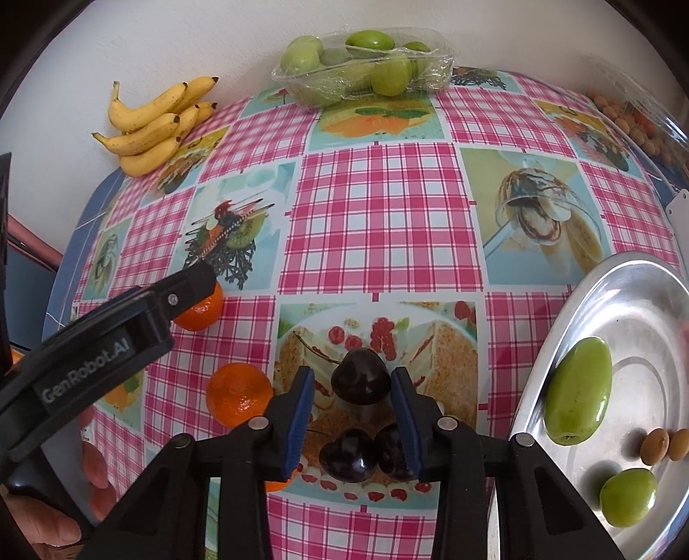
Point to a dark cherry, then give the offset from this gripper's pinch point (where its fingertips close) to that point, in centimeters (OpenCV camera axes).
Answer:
(361, 381), offset (0.4, -0.1, -1.1)

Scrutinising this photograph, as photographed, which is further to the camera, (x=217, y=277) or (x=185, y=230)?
(x=185, y=230)

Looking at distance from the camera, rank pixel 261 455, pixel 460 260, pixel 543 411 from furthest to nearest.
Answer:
pixel 460 260
pixel 543 411
pixel 261 455

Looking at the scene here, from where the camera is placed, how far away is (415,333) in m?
0.138

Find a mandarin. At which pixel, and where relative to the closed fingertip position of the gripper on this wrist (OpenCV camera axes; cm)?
(239, 394), offset (-5.5, 0.8, -1.2)

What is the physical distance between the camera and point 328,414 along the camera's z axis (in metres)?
0.135

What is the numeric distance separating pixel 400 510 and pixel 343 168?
23.1 centimetres

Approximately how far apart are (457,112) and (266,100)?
0.830 ft

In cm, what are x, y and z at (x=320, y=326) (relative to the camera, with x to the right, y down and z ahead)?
(-1.7, 1.3, 15.1)

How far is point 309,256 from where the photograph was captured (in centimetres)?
16.8

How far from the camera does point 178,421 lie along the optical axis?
151 millimetres

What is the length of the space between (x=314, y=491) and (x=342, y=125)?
11.15 inches

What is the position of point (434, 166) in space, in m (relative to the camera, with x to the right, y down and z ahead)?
(0.062, -0.101, 0.169)

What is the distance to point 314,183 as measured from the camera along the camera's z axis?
0.187 meters

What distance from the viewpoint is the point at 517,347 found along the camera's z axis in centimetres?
12.2

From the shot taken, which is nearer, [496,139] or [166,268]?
[496,139]

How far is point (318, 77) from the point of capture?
18.1 cm

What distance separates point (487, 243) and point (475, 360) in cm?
7.2

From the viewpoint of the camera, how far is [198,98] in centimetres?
26.7

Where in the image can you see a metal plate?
[646, 310]
